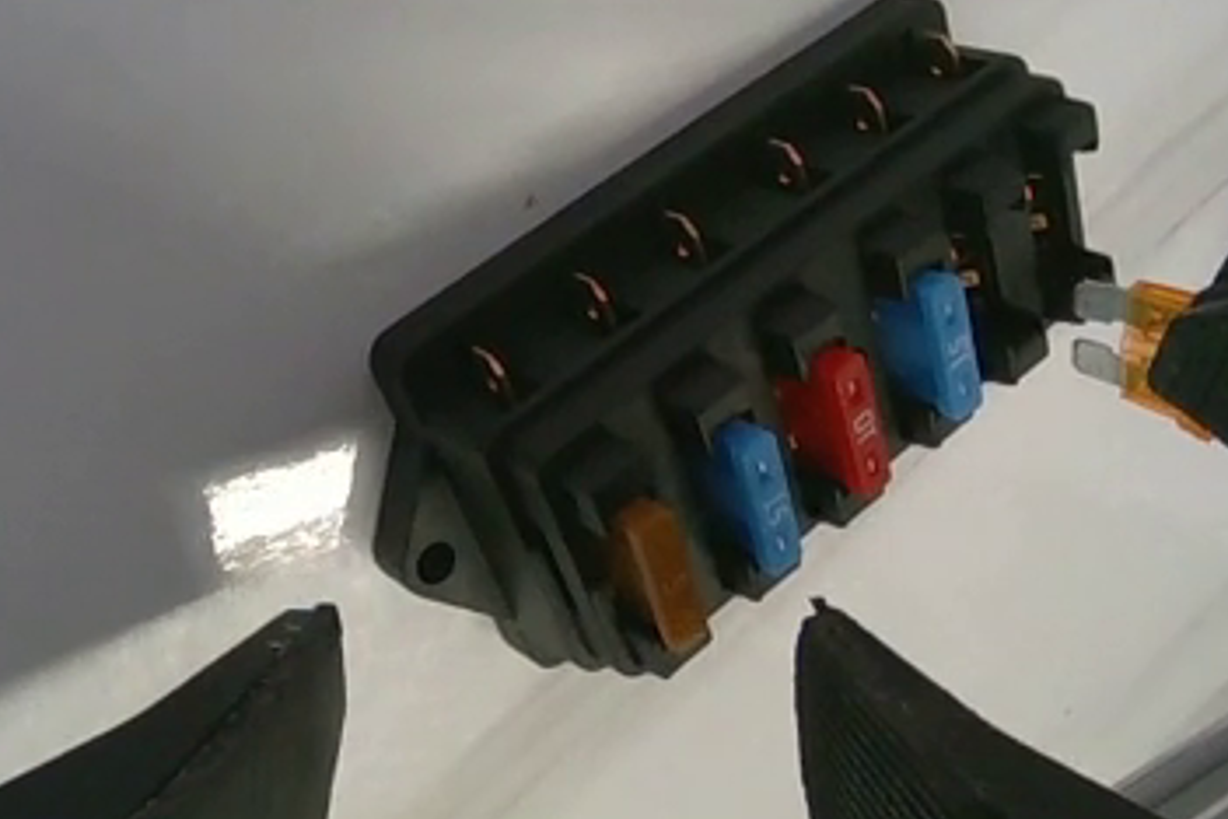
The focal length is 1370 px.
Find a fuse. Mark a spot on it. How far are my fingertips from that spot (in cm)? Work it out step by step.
Where the fingertips would meet: at (510, 622), depth ≈ 15.0 cm
Fuse: at (928, 348), depth ≈ 16.8 cm
Forward = object depth - fingertip depth = 16.8 - 15.0 = 1.8 cm
Right of the fingertips ≈ 5.1 cm
Down from the fingertips ≈ -3.1 cm
Straight-line distance = sqrt(forward^2 + right^2 + down^2) = sqrt(1.8^2 + 5.1^2 + (-3.1)^2) = 6.2 cm
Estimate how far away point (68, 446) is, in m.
0.143
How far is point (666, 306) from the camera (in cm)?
16.1
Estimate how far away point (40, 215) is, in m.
0.133
